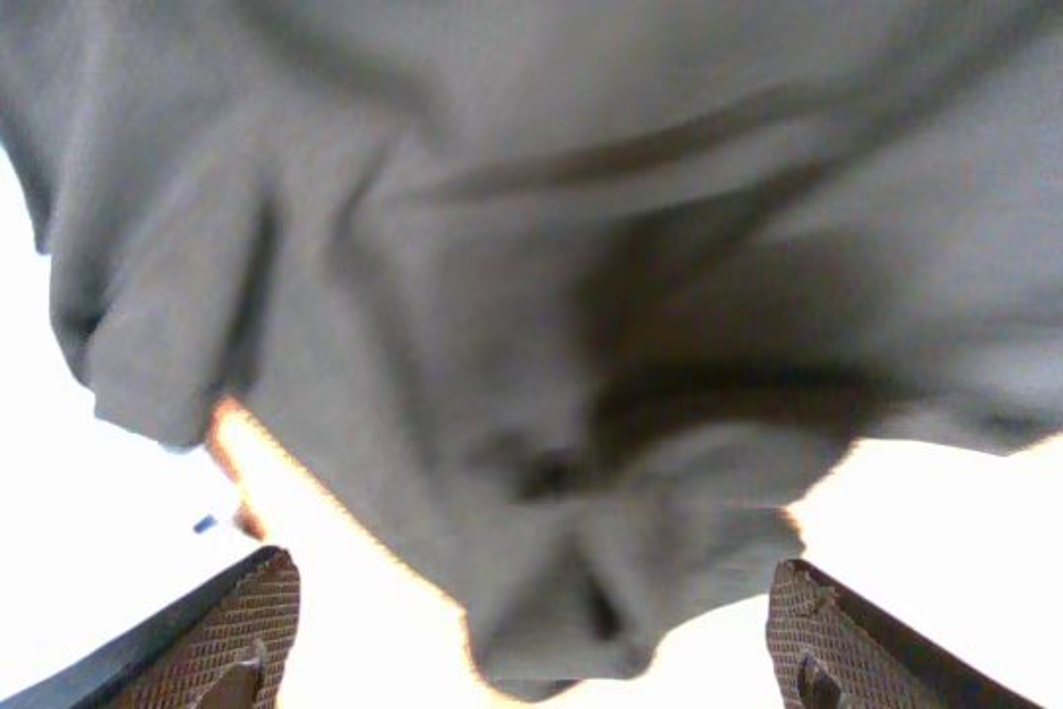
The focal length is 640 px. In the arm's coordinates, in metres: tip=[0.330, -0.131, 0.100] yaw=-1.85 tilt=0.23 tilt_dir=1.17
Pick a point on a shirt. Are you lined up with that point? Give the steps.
Shirt: at (556, 296)
Where the gripper would land: (619, 325)
Gap right in the image ≈ -0.019 m
Gap up in the image ≈ 0.007 m
Image right, in the arm's axes = (cos(yaw), sin(yaw)) = (cos(-1.85), sin(-1.85)) = (-0.276, -0.961)
Image up, in the arm's axes = (-sin(yaw), cos(yaw)) = (0.961, -0.276)
Move = gap right × image right + gap up × image up = -0.019 × (-0.276, -0.961) + 0.007 × (0.961, -0.276) = (0.012, 0.016) m
New position = tip + move = (0.330, -0.131) + (0.012, 0.016) = (0.342, -0.115) m
Length of the move = √(0.012² + 0.016²) = 0.02000 m
Lined up (within 0.02 m)? 0.02000 ≥ 0.02, so no
